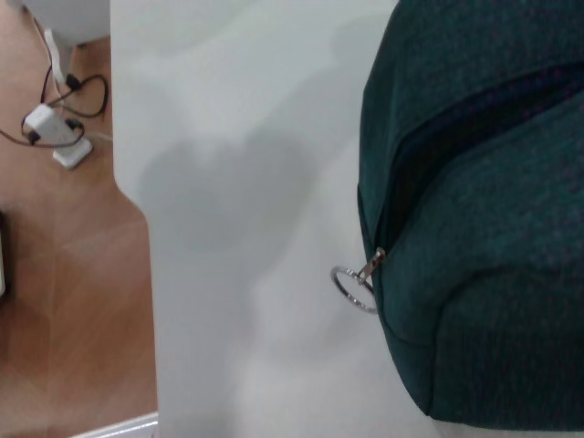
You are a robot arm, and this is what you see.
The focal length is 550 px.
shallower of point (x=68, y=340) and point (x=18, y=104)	point (x=68, y=340)
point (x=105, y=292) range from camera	1.45 meters
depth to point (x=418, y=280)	0.18 meters
